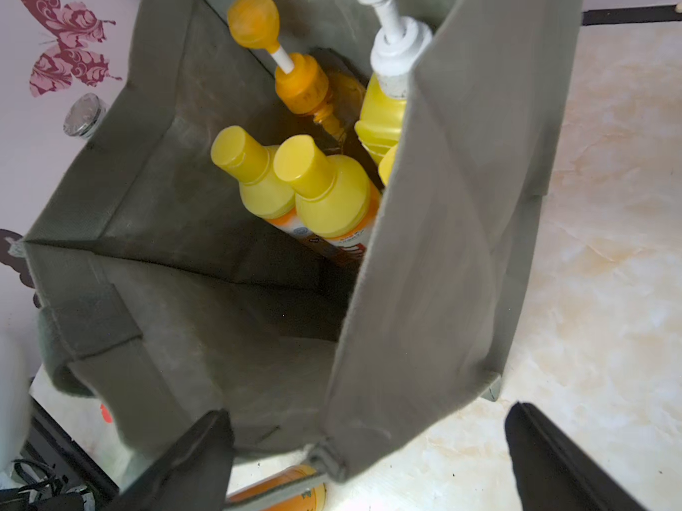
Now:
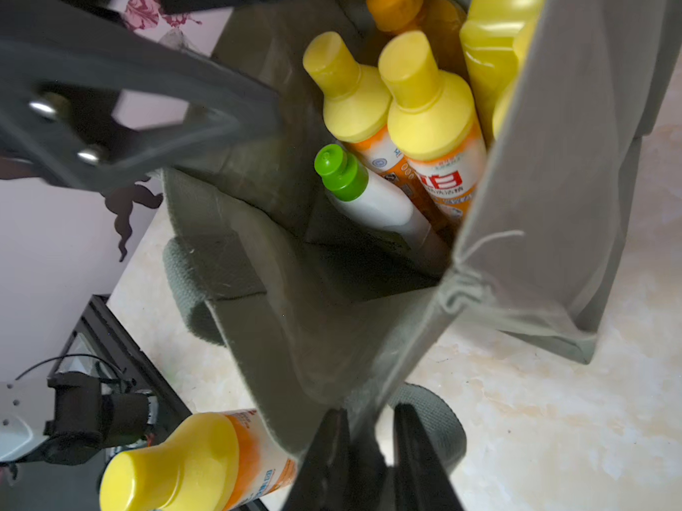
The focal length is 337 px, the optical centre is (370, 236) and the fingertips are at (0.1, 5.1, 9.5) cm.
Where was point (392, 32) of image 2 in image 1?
[301, 115]
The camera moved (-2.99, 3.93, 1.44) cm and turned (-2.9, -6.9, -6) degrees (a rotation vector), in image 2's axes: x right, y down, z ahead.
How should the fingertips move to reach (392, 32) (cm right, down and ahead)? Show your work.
Match in image 1: (301, 115)
Lens distortion: small, but non-square pixels can throw off triangulation
Estimated depth ≈ 23.5 cm
Right of the camera ≈ 1.5 cm
Down from the camera ≈ -13.3 cm
Offset = (right, down, depth) - fingertips = (1.5, -13.3, 23.5) - (0.1, 5.1, 9.5) = (1.4, -18.4, 14.0) cm
If I closed now, would that point be between the fingertips? no
